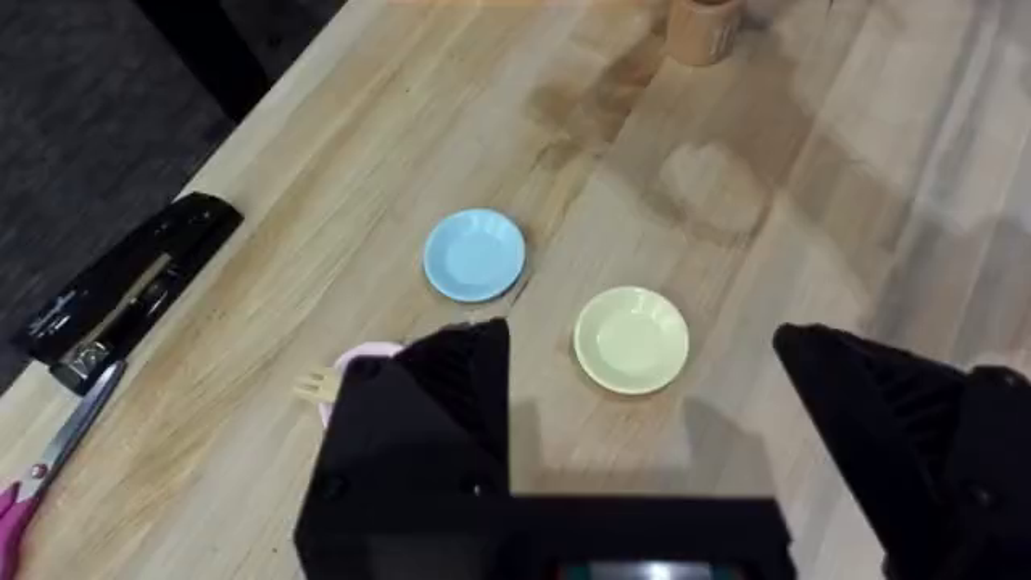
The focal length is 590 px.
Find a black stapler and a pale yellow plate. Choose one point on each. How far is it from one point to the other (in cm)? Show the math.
Black stapler: at (87, 329), depth ~ 42.5 cm
Pale yellow plate: at (632, 340), depth ~ 41.9 cm
Gap across the image ~ 39.3 cm
Depth gap = 42.5 - 41.9 = 0.6 cm
Straight-line distance = sqrt(gap across the image**2 + depth gap**2) = sqrt(39.3**2 + 0.6**2) = 39.3 cm
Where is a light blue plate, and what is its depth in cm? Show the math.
Pixel: (474, 256)
Edges: (424, 256), (524, 256)
Span in the image = 524 - 424 = 100 px
Physical span ~ 7.8 cm
Distance = focal length * physical span / span in the image = 590 * 7.8 / 100 = 46.0 cm
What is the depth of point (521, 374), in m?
0.42
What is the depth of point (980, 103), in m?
0.47
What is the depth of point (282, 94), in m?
0.55
